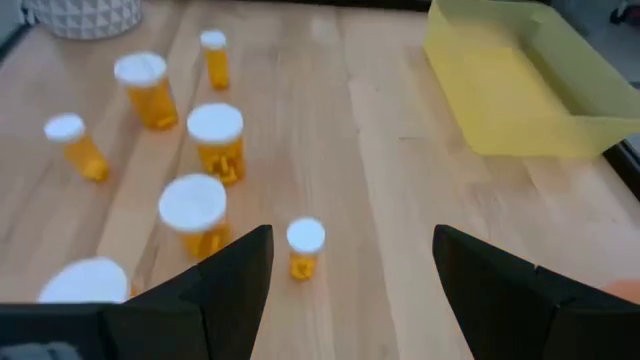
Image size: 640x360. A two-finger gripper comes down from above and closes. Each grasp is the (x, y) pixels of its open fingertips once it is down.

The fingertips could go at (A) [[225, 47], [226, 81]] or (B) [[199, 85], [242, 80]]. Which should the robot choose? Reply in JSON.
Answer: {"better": "A", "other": "misses"}

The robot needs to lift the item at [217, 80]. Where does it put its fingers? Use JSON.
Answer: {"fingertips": [[196, 65], [238, 62]]}

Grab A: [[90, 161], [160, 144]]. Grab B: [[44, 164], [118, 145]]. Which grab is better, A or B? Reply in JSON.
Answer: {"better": "B", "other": "finger_hits_object"}

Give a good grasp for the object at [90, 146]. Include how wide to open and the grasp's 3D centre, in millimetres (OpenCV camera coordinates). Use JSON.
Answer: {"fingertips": [[52, 165], [110, 139]], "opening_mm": 47, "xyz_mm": [-207, -26, 278]}

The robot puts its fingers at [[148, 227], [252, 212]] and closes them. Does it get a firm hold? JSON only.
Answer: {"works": true}

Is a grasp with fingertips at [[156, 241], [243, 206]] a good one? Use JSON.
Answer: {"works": true}

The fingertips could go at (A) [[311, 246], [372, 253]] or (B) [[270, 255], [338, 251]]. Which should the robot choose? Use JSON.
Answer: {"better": "B", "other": "finger_hits_object"}

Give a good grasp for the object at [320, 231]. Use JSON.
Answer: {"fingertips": [[273, 249], [335, 257]]}

